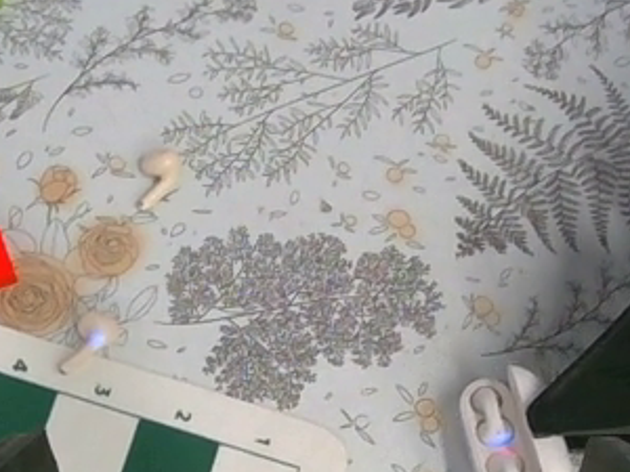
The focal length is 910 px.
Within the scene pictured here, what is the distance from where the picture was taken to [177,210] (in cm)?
43.6

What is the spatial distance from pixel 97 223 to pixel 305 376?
120 millimetres

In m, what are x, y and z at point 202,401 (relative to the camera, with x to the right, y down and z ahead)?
(-0.050, 0.075, 0.400)

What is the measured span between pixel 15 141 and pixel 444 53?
0.226 meters

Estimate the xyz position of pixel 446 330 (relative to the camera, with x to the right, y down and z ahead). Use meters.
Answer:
(0.064, 0.046, 0.436)

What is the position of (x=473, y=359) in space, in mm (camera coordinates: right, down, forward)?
(77, 60, 433)

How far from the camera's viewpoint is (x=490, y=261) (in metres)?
0.455

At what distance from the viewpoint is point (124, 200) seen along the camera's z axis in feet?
1.419

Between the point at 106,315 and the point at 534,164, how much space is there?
234 millimetres

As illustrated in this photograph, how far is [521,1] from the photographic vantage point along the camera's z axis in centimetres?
52.1

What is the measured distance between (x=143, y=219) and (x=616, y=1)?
11.86 inches

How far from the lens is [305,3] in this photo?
494mm

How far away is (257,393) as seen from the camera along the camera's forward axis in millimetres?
408

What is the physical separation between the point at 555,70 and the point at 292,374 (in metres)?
0.229

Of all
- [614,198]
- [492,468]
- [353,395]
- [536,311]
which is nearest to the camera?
[492,468]

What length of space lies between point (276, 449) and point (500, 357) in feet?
0.395

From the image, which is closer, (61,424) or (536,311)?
(61,424)

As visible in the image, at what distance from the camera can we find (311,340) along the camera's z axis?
42.2cm

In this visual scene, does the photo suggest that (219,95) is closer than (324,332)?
No

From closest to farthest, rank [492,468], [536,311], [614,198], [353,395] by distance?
[492,468]
[353,395]
[536,311]
[614,198]

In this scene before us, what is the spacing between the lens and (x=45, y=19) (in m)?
0.462

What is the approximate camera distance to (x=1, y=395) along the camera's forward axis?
386 millimetres
